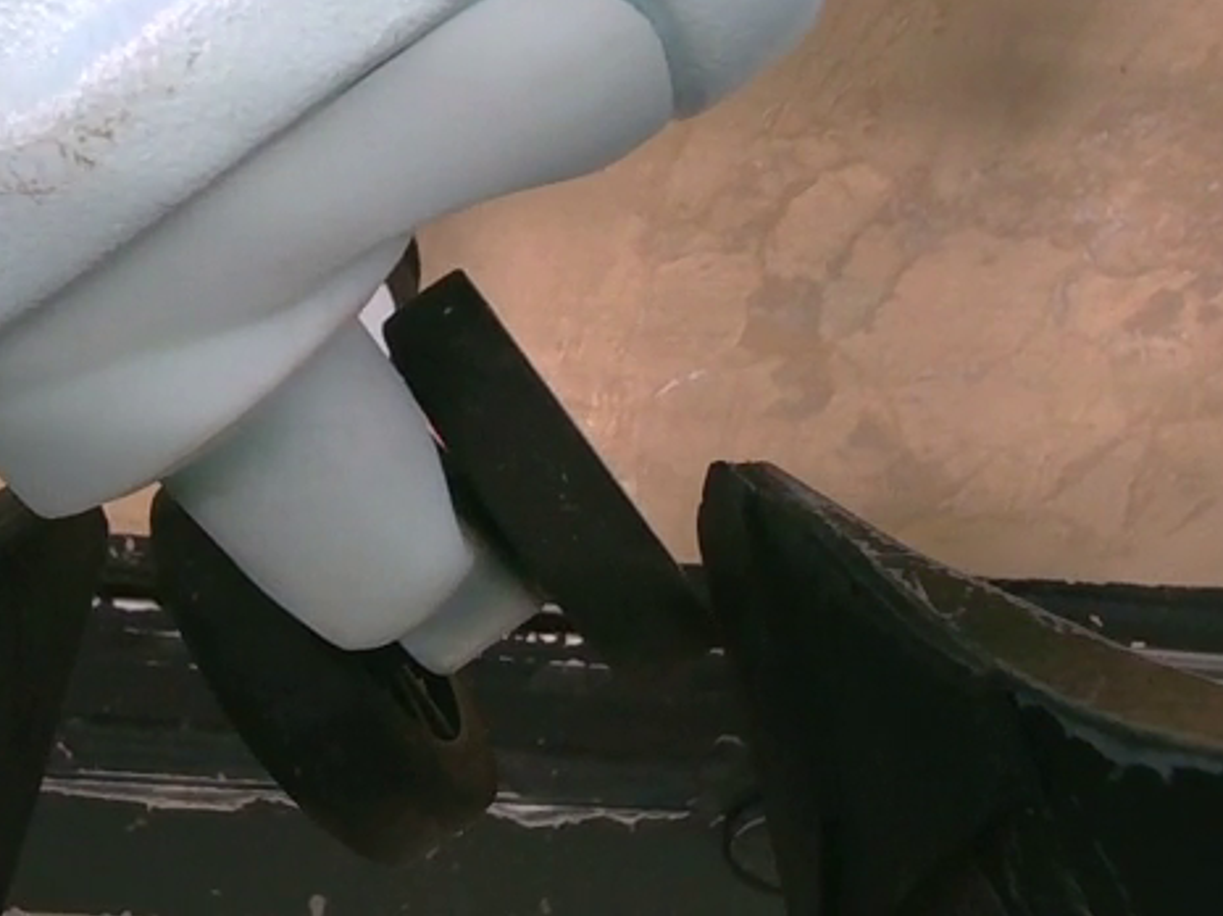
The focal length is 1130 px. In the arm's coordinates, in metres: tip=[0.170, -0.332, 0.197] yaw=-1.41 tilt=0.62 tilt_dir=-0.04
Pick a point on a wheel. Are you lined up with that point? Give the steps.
Wheel: at (359, 727)
Where the gripper would land, going straight down: (405, 489)
Error right in the image ≈ -0.009 m
Error up in the image ≈ -0.011 m
Image right, in the arm's axes = (cos(yaw), sin(yaw)) = (cos(-1.41), sin(-1.41)) = (0.160, -0.987)
Image up, in the arm's axes = (-sin(yaw), cos(yaw)) = (0.987, 0.160)
Move = error right × image right + error up × image up = -0.009 × (0.160, -0.987) + (-0.011) × (0.987, 0.160) = (-0.012, 0.007) m
New position = tip + move = (0.170, -0.332) + (-0.012, 0.007) = (0.158, -0.325) m
Length of the move = √((-0.012)² + 0.007²) = 0.014 m
Lined up (within 0.02 m)? 0.014 < 0.02, so yes
